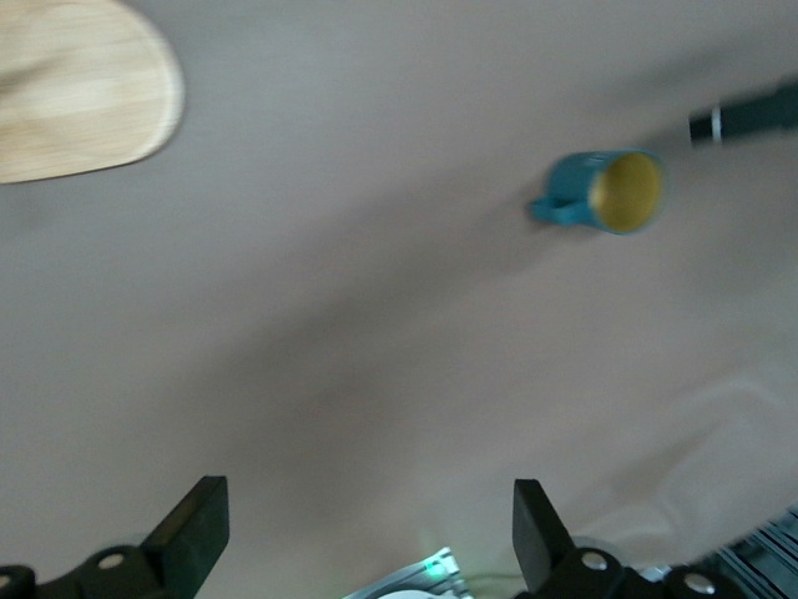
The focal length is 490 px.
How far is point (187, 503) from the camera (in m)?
0.13
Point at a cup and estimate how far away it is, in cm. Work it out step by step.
Location: (577, 196)
Edge pixels: (548, 179), (660, 197)
Size in pixels = sqrt((660 - 548)^2 + (197 - 179)^2) = 113 px
Physical size ≈ 11.2 cm
Distance = focal length * physical size / size in pixels = 490 * 11.2 / 113 = 48.6 cm
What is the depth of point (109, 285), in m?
0.46
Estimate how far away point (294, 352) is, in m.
0.53
